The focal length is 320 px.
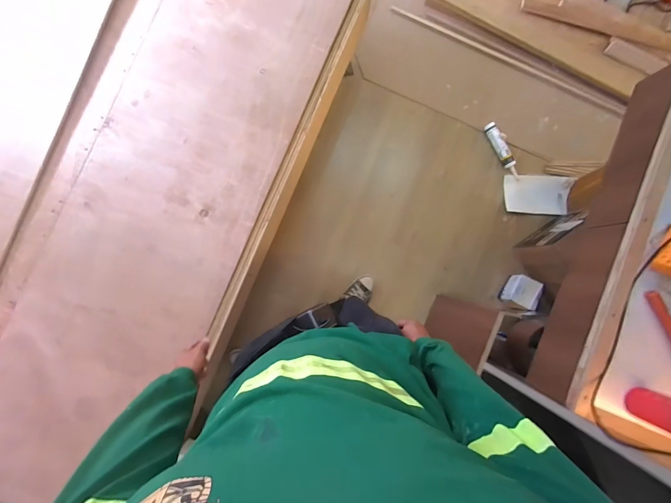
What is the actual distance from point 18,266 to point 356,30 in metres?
1.350

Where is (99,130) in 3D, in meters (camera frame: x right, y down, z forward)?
(-0.750, -0.387, 1.033)

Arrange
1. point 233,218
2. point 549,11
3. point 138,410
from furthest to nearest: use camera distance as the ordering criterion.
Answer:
point 549,11 > point 233,218 > point 138,410

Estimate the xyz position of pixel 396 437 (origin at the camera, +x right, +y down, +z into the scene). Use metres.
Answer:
(0.050, 0.152, 0.265)

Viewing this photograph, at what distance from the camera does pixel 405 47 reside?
1424 mm

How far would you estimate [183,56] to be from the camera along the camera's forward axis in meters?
1.044

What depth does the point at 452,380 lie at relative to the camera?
1.690 feet

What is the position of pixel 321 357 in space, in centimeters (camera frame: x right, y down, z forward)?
(-1.6, 12.7, 38.9)

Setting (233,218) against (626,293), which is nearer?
(626,293)

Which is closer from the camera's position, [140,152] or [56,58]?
[140,152]

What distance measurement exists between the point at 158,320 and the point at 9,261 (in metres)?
0.520

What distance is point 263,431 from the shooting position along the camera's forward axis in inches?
11.32

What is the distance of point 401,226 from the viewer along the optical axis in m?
1.445

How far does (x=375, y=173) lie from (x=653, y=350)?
1.062 meters

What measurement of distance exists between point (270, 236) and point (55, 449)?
85.6 cm

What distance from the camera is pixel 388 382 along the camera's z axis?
1.263ft

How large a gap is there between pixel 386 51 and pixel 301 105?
2.234 ft

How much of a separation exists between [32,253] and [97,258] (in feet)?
0.708

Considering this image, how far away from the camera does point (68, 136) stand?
3.376ft

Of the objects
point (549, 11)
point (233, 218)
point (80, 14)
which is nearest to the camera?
point (233, 218)

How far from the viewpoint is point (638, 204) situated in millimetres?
708

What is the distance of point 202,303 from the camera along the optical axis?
3.291 ft

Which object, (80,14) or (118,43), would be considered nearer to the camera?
(118,43)
